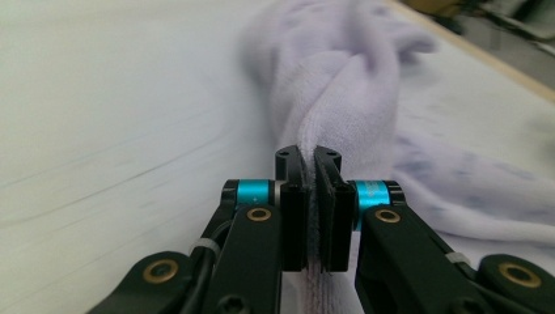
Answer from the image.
Relative to the spot at (11, 140), the spot at (202, 92) is further back by 2.2 inches.
Relative to the spot at (84, 118), the spot at (504, 155) is further back by 2.6 inches.
Relative to the spot at (248, 161), the spot at (185, 80) is further back by 1.4 inches.
